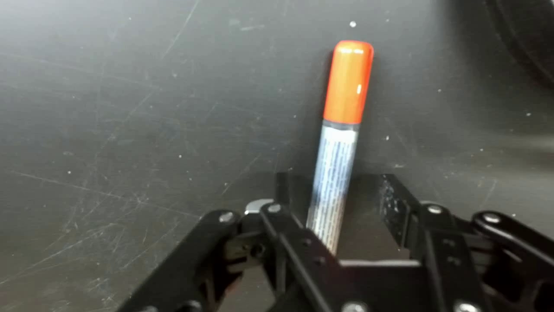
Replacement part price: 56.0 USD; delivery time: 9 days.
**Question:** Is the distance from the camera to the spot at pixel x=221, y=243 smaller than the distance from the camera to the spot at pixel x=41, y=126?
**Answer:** Yes.

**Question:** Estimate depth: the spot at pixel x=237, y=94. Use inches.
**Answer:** 6.4 inches.

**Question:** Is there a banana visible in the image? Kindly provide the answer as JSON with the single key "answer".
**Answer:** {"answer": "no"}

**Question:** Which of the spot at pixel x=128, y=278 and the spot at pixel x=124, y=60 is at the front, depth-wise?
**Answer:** The spot at pixel x=124, y=60.

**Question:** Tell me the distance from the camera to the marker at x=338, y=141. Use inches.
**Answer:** 6.0 inches.

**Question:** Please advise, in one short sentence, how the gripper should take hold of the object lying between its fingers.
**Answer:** Close the fingers gently on both sides of the barrel so that it does not roll or slip.

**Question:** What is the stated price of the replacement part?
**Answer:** 56.0 USD

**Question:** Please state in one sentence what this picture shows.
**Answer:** A marker with an orange cap and a pale, printed barrel lies on a scratched dark surface between the black fingers of a gripper.

